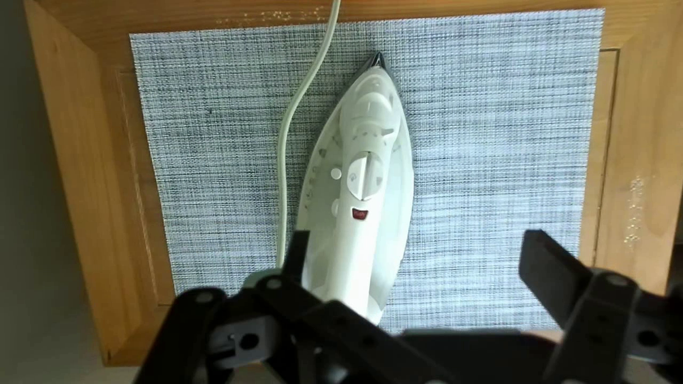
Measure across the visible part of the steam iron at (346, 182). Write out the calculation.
Physical span ≈ 10.4 cm
Edges: (305, 175), (412, 195)
Apparent span = √((412 - 305)² + (195 - 175)²) = 109 px
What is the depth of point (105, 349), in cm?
47.3
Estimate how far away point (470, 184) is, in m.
0.406
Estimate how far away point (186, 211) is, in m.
0.426
